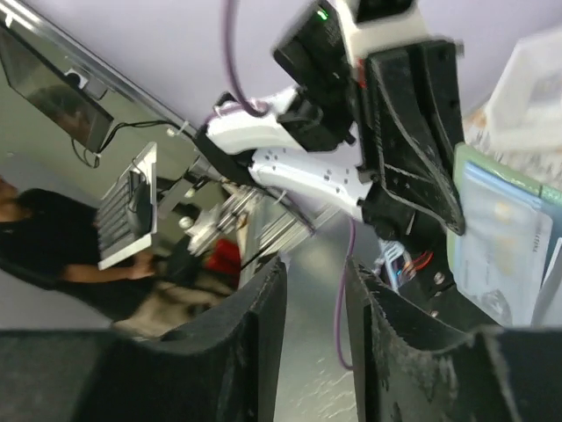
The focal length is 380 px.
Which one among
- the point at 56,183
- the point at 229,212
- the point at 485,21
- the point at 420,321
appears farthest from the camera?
the point at 56,183

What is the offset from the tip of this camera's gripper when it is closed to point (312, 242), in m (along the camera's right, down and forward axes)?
(0.061, 0.054, 0.747)

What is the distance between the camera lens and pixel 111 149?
0.865 meters

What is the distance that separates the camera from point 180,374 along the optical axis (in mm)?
47

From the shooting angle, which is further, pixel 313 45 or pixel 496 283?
pixel 313 45

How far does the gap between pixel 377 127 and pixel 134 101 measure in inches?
25.12

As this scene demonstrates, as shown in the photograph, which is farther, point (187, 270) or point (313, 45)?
point (187, 270)

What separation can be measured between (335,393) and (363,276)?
0.536m

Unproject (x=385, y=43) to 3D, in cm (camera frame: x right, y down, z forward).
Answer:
(7.0, -11.2, 24.8)

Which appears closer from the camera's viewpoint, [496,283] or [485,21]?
[496,283]

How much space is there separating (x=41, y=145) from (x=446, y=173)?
2794 mm

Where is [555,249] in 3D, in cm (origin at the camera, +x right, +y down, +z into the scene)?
(13.1, 1.8, 16.8)

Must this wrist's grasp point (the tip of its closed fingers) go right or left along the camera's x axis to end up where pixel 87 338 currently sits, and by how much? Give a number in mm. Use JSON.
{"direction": "left", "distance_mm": 31}

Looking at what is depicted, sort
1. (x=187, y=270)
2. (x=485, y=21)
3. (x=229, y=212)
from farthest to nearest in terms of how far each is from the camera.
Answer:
(x=187, y=270), (x=229, y=212), (x=485, y=21)

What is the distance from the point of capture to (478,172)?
0.193m

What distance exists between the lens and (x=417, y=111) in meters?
0.235

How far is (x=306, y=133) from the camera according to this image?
41.6 cm

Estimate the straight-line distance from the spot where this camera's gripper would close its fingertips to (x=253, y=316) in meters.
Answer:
0.066

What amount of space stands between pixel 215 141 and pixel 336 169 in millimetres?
182

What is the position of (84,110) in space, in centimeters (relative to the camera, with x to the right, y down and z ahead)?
(-31.6, -16.3, 64.6)

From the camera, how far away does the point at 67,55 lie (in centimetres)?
72.2

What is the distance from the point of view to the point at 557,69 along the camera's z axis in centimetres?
56.0

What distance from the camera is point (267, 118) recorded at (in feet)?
1.497

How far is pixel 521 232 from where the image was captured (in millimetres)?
183

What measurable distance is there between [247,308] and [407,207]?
0.465 metres

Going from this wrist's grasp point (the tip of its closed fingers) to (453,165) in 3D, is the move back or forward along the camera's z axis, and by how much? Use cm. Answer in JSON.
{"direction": "forward", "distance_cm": 7.6}

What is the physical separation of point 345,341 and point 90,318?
1.948 metres
